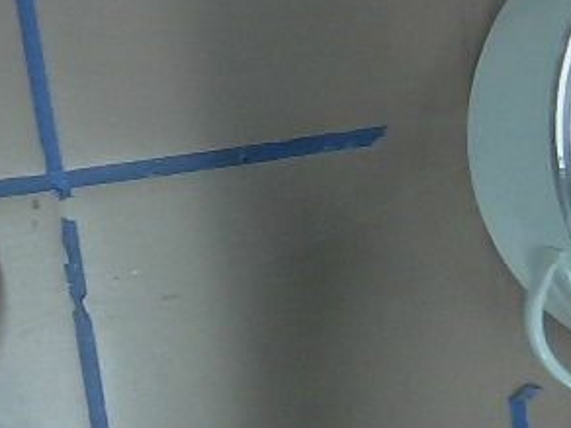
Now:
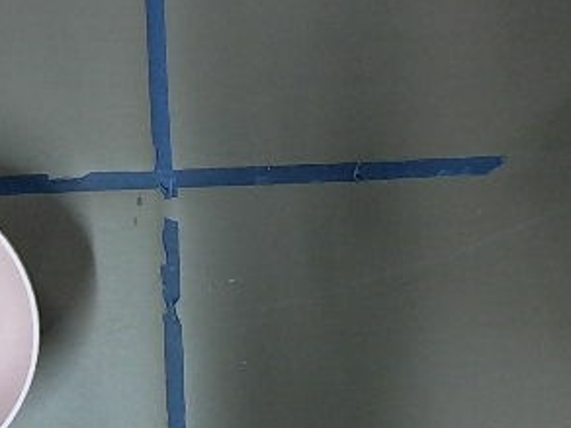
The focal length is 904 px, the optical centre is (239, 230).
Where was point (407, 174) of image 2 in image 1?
[293, 152]
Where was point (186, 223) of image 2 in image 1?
[84, 221]
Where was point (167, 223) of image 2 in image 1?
[65, 223]
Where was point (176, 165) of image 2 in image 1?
[67, 166]
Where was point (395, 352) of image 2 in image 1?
[301, 326]
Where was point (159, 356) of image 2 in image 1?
[72, 352]
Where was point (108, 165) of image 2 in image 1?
[2, 172]
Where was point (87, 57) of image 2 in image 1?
out of view
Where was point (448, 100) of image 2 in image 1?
[326, 76]
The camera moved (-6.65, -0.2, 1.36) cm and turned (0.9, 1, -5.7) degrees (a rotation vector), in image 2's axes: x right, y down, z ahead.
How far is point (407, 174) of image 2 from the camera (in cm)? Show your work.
Match in image 1: (293, 152)
Lens distortion: small
With the camera's turn undone = (293, 152) rotated by (-0.9, -1, 5.7) degrees = (284, 171)
Shift in x = 284 - 407 = -123 px
Pixels from centre = 284 - 239 = 45 px
Depth = (focal length * move right - pixels from centre * move ahead) / shift = (904 * (-6.65) - 45 * 1.36) / (-123) = (-6011.6 - 61.2) / (-123) = -6072.8 / (-123) = 49.4 cm
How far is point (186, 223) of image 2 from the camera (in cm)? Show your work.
Match in image 1: (84, 221)
Lens distortion: small
With the camera's turn undone = (84, 221) rotated by (-0.9, -1, 5.7) degrees = (69, 219)
Shift in x = 69 - 186 = -117 px
Pixels from centre = 69 - 239 = -170 px
Depth = (focal length * move right - pixels from centre * move ahead) / shift = (904 * (-6.65) - (-170) * 1.36) / (-117) = (-6011.6 - (-231.2)) / (-117) = -5780.4 / (-117) = 49.4 cm
